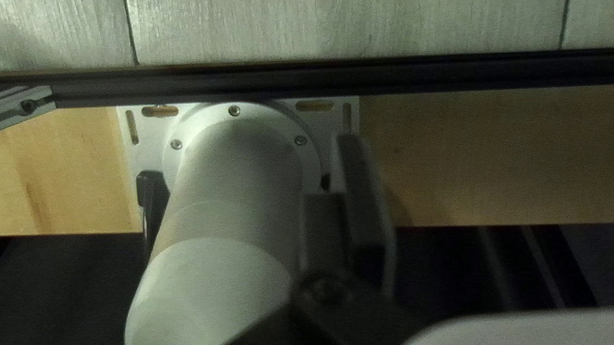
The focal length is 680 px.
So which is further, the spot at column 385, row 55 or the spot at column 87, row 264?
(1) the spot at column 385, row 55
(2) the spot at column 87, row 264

(2) the spot at column 87, row 264

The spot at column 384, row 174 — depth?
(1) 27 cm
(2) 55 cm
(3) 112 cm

(2) 55 cm

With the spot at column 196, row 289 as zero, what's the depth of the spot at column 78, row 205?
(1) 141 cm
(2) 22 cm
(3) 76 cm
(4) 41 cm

(2) 22 cm

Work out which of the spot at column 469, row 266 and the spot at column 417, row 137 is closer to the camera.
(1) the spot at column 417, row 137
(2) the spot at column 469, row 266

(1) the spot at column 417, row 137

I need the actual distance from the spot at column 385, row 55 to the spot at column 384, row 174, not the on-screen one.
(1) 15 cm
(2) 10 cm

(2) 10 cm

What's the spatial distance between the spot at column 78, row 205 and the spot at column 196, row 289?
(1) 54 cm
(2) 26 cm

(2) 26 cm

